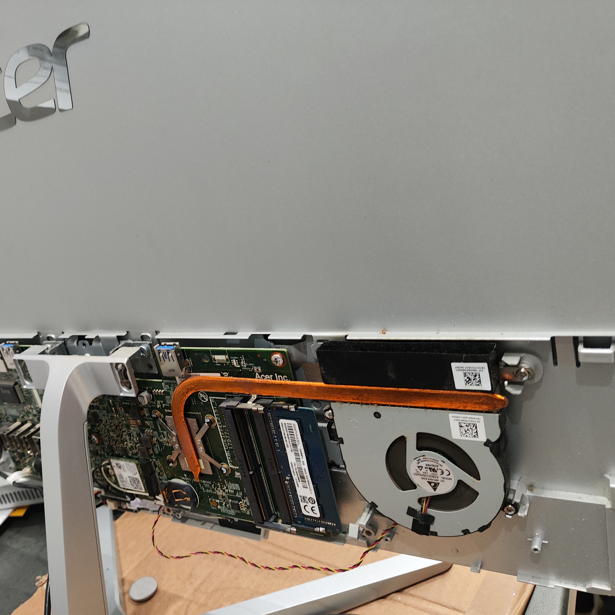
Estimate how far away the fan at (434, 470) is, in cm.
24.1
